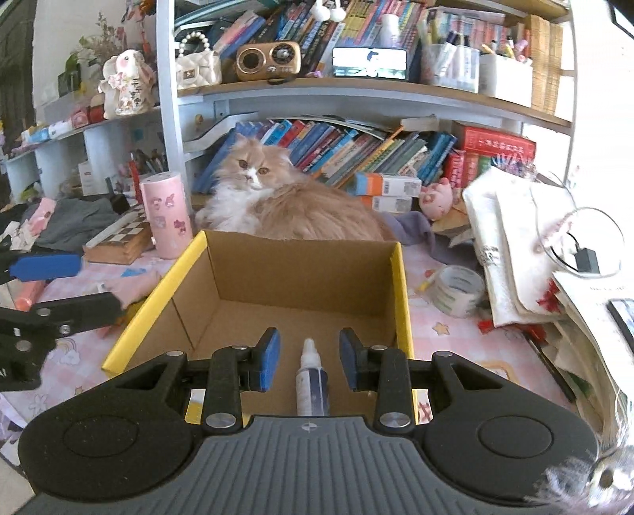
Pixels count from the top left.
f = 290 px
1. How much distance lies between the cardboard box at (301, 273) and the point at (434, 501), point to point? Give it in centimeters. Answer in a sentence.
The actual distance between the cardboard box at (301, 273) and the point at (434, 501) is close to 33.0 cm.
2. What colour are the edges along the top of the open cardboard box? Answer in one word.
Yellow
3. Check: the point at (220, 340) nearer than 60 cm to camera? True or false?
true
4. So how far away from us is the point at (79, 102) in this picture? Give it in centimeters. Answer in a sentence.
In camera coordinates, the point at (79, 102) has a depth of 64.4 cm.
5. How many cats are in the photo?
One cat
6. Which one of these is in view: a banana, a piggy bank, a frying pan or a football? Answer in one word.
Piggy
